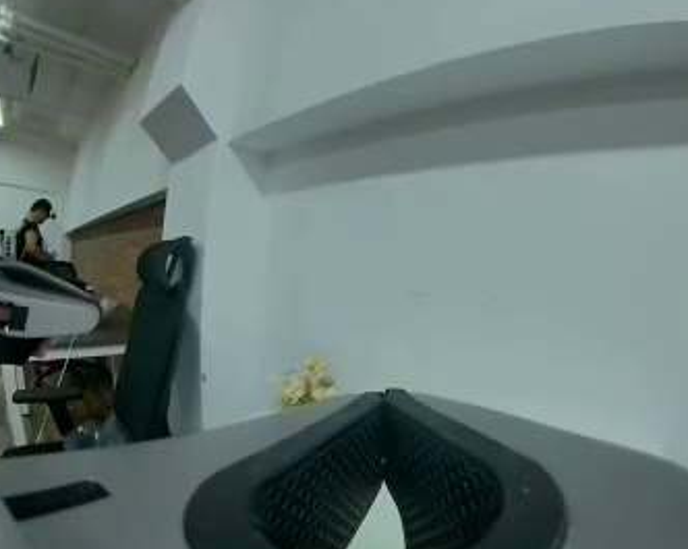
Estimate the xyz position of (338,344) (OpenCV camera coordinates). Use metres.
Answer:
(-0.015, 0.184, 0.819)

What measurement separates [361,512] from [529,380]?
56.4cm

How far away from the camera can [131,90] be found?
211.5cm

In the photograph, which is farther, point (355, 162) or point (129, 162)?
point (129, 162)

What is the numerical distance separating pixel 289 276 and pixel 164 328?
369 mm

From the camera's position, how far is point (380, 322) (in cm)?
74.1

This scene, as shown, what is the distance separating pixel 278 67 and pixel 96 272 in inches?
124.19

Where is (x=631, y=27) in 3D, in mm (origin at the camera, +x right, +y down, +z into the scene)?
(431, -371, 270)

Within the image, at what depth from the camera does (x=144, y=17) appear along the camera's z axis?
195.4 centimetres

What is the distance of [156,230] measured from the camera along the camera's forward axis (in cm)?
173.2

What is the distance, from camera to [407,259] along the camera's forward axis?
0.69m

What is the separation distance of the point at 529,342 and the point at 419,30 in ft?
2.14

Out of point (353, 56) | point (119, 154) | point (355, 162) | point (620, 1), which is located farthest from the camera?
point (119, 154)

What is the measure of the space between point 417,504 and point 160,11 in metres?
3.26

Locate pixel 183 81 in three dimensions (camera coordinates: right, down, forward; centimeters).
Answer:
(-49.2, -55.2, 78.8)

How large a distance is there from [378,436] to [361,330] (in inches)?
26.60

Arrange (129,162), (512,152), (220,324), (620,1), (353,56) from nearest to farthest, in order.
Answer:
(620,1) → (512,152) → (353,56) → (220,324) → (129,162)

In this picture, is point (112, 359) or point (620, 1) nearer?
point (620, 1)

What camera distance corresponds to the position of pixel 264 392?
40.06 inches

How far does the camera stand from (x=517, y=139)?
532 millimetres

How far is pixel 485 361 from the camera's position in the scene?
58.2 centimetres

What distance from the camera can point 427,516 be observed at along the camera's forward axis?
0.273ft

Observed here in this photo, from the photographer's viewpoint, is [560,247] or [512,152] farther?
[512,152]
